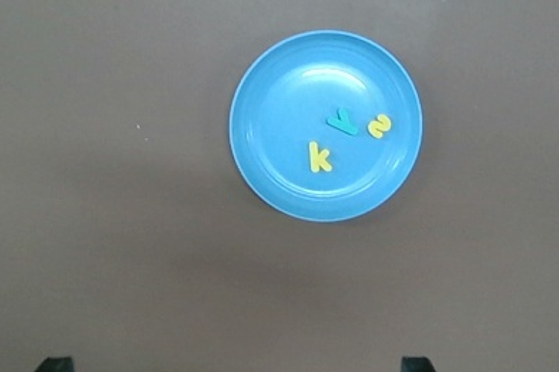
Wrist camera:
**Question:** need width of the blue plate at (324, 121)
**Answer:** roughly 19.7 centimeters

